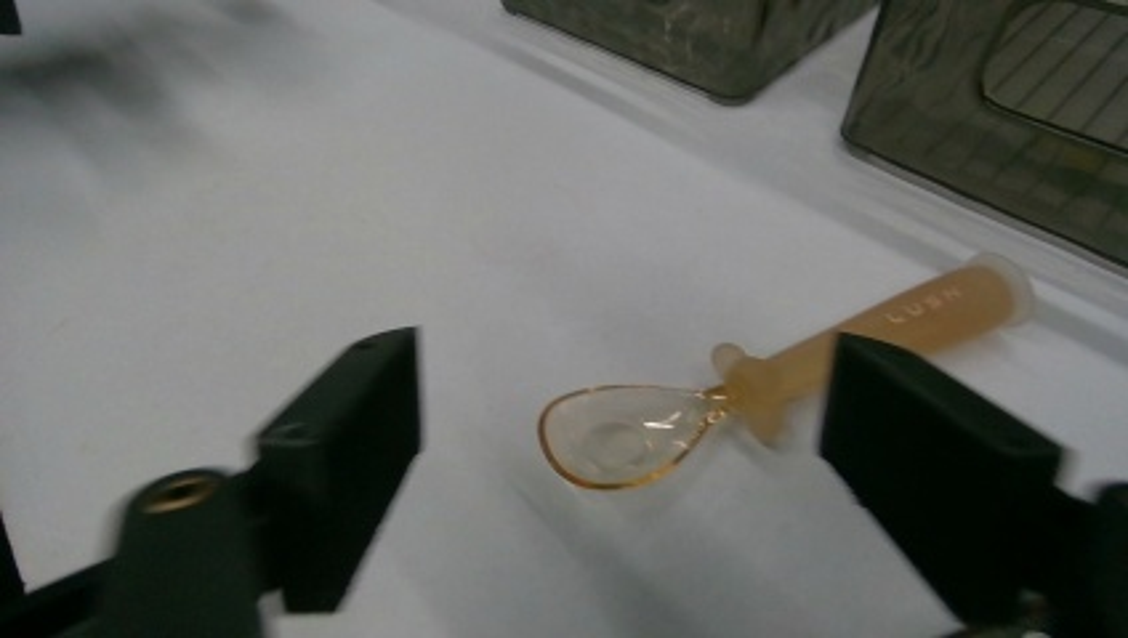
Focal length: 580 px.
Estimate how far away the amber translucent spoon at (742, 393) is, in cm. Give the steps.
Physical size ≈ 13.8 cm
Edges: (549, 459), (1030, 297)
Size in the image = √((1030 − 549)² + (459 − 297)²) = 508 px
Depth = focal length × physical size / size in the image = 580 × 13.8 / 508 = 15.8 cm
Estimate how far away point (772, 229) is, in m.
0.18
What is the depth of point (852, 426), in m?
0.09
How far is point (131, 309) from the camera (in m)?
0.20
